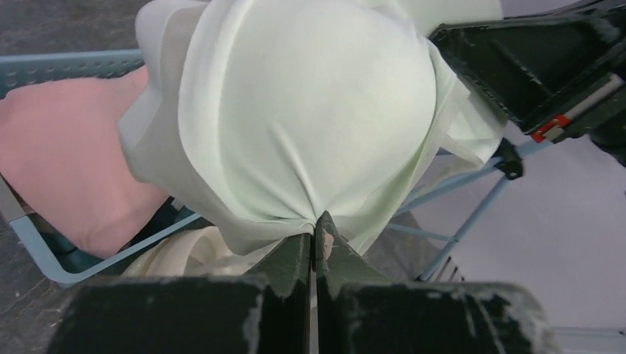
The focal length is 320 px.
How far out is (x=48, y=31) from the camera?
0.403m

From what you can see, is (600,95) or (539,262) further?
(539,262)

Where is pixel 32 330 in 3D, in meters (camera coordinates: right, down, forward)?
(-0.252, 0.135, 0.280)

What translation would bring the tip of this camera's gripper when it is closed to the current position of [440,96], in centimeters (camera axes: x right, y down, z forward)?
(6.1, -5.7, 0.3)

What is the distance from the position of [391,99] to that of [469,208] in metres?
0.684

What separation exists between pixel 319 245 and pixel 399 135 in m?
0.063

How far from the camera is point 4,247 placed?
29.1cm

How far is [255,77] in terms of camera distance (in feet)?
0.376

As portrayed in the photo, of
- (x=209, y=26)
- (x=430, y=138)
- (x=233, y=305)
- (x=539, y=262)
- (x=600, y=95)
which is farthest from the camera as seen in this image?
(x=539, y=262)

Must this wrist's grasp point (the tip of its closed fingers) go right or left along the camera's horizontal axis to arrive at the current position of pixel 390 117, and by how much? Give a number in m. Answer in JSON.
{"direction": "right", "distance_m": 0.032}

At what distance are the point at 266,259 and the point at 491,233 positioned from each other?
0.756 meters

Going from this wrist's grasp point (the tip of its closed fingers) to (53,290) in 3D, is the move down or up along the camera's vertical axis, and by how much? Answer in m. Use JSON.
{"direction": "down", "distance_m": 0.088}

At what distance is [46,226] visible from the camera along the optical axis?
277 millimetres

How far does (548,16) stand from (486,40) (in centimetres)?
3.4

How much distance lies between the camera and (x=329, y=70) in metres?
0.122

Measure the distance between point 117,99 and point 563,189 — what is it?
751 mm

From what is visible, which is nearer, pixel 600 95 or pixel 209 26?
pixel 209 26

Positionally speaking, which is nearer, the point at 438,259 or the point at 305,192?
the point at 305,192

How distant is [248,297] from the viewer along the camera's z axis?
3.2cm

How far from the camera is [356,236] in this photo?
142 mm

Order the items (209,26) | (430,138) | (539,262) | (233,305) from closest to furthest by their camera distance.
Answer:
(233,305)
(209,26)
(430,138)
(539,262)

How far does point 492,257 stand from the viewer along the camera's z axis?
0.732m

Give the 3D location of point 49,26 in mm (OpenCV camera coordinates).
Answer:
(-345, -194, 406)

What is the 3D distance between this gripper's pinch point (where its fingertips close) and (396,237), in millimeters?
572

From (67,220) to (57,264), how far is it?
0.046 m

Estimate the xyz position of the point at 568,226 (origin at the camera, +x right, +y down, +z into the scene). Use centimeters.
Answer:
(49.7, 9.7, 62.6)

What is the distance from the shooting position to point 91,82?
1.063 ft
